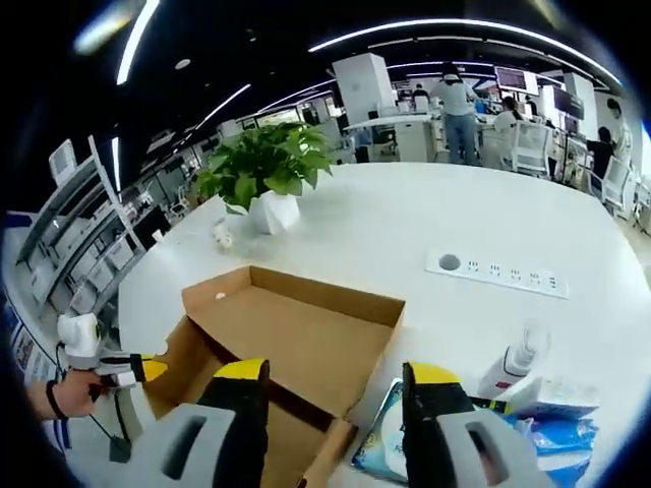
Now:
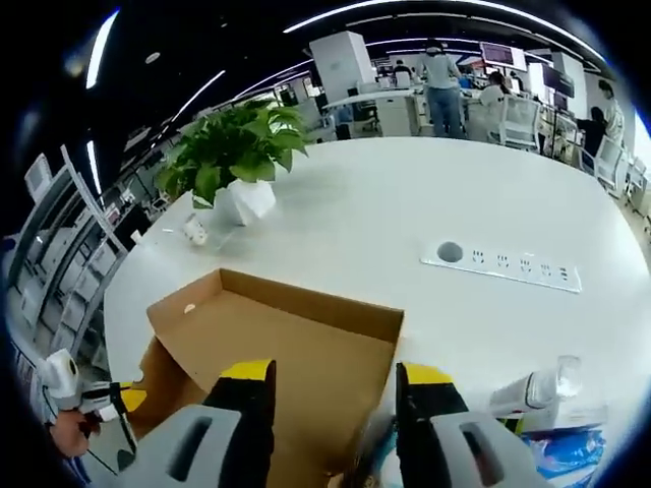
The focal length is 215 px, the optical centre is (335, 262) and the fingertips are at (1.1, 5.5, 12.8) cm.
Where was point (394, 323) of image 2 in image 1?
[394, 311]
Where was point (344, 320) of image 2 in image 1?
[350, 308]
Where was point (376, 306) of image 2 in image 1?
[380, 296]
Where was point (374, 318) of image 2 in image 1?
[377, 306]
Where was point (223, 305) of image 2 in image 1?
[250, 297]
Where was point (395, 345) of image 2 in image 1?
[393, 327]
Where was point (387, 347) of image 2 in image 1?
[387, 329]
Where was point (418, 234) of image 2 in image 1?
[423, 246]
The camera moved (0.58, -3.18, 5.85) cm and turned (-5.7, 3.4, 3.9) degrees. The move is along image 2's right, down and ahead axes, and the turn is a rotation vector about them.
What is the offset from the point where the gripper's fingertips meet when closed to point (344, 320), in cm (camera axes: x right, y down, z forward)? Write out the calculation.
In image 1: (350, 308)
Lens distortion: small
Corrected for the turn = (350, 308) rotated by (5.7, -3.4, -3.9) degrees = (339, 285)
Parallax in y = 285 - 320 = -35 px
Pixels from centre = 285 - 262 = 23 px
Depth = (focal length * move down - pixels from centre * move ahead) / parallax = (215 * (-3.18) - 23 * 5.85) / (-35) = (-683.7 - 134.55) / (-35) = -818.25 / (-35) = 23.4 cm
Right of the camera ~ 1.0 cm
Down from the camera ~ 6.5 cm
From the fingertips = (right, down, depth) - fingertips = (1.0, 6.5, 23.4) - (1.1, 5.5, 12.8) = (-0.1, 1.0, 10.6) cm
Is that point where the fingertips would close? no
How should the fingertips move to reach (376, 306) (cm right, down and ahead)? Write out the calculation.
In image 1: (380, 296)
Lens distortion: small
Corrected for the turn = (380, 296) rotated by (5.7, -3.4, -3.9) degrees = (368, 271)
Parallax in y = 271 - 306 = -35 px
Pixels from centre = 271 - 262 = 9 px
Depth = (focal length * move down - pixels from centre * move ahead) / parallax = (215 * (-3.18) - 9 * 5.85) / (-35) = (-683.7 - 52.65) / (-35) = -736.35 / (-35) = 21.0 cm
Right of the camera ~ 4.2 cm
Down from the camera ~ 4.4 cm
From the fingertips = (right, down, depth) - fingertips = (4.2, 4.4, 21.0) - (1.1, 5.5, 12.8) = (3.1, -1.1, 8.2) cm
Is that point where the fingertips would close? no
